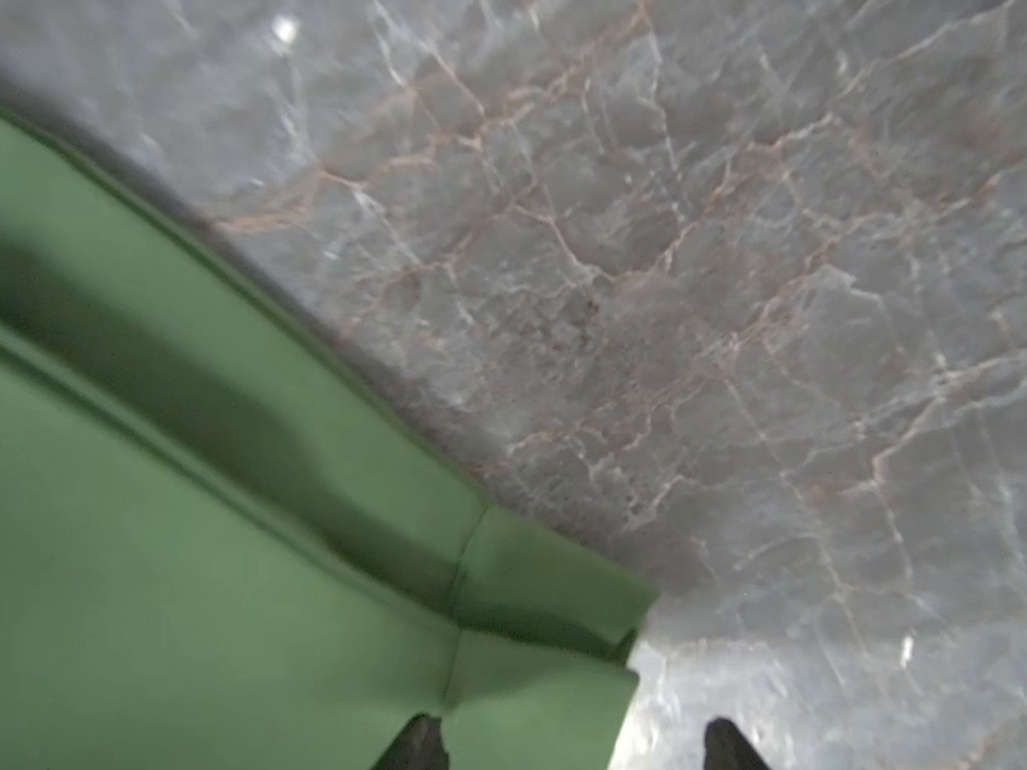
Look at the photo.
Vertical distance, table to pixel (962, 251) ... 0 millimetres
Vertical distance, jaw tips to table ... 20 millimetres
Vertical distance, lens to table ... 105 millimetres
